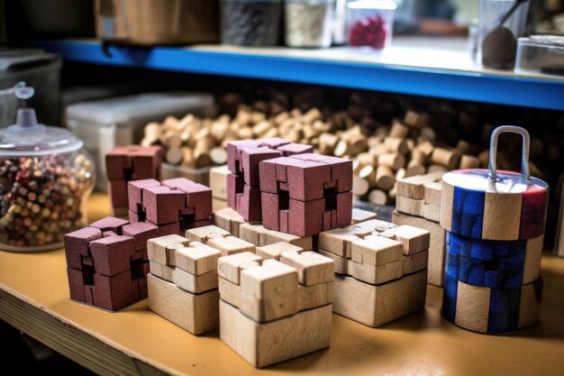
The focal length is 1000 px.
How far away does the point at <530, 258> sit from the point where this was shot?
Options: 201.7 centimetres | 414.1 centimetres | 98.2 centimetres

98.2 centimetres

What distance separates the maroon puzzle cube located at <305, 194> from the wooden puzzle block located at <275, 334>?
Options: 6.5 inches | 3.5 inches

6.5 inches

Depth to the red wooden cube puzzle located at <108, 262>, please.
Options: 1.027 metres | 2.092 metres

1.027 metres

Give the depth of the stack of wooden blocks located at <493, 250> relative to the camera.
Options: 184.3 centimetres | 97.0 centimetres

97.0 centimetres

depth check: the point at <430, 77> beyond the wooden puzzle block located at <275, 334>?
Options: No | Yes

Yes

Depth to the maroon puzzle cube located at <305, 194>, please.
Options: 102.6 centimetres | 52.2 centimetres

102.6 centimetres

